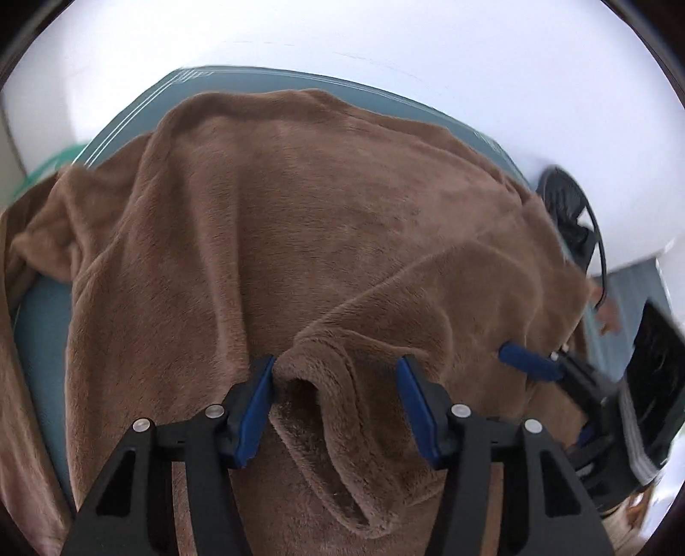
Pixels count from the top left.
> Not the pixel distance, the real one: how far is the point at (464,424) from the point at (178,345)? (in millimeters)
roughly 127 millimeters
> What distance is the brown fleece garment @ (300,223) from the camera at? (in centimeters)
Close to 16.5 centimeters.
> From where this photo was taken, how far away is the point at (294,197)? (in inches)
6.8 inches, roughly.
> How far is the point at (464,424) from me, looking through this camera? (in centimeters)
It's roughly 6.5 centimeters from the lens.
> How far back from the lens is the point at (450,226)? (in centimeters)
The depth is 20.9 centimeters.
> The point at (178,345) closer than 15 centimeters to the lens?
Yes.
